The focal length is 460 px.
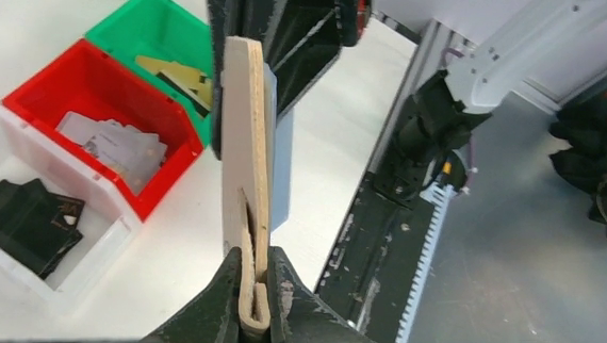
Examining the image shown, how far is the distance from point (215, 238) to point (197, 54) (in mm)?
248

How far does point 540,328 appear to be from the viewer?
0.652 metres

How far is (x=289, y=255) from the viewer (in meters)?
0.564

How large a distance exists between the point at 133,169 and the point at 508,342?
1.743 feet

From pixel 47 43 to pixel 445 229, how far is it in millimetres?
593

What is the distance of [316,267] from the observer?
1.869 ft

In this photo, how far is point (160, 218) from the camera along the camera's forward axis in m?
0.522

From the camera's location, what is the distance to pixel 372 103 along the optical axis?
0.734 meters

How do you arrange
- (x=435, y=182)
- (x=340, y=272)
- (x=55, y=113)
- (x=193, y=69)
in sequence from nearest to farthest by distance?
(x=55, y=113) < (x=340, y=272) < (x=193, y=69) < (x=435, y=182)

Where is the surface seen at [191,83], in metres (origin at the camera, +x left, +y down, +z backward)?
(0.150, -0.116, -0.609)

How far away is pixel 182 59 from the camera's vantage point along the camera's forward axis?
62.5cm

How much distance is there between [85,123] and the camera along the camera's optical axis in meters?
0.527

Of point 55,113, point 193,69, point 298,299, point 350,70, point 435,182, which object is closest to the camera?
point 298,299

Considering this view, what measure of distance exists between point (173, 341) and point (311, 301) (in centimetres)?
3.3

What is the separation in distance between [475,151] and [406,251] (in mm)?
241

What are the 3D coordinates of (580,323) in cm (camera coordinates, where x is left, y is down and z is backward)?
(-39.7, 21.9, -68.4)

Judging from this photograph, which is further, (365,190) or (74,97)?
(365,190)

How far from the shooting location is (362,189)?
651mm

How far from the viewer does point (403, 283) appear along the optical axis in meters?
0.601

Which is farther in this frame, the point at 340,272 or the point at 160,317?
the point at 340,272

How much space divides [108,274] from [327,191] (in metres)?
0.298

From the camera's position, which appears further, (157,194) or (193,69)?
(193,69)

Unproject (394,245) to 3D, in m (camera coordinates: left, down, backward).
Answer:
(-0.120, 0.099, -0.623)
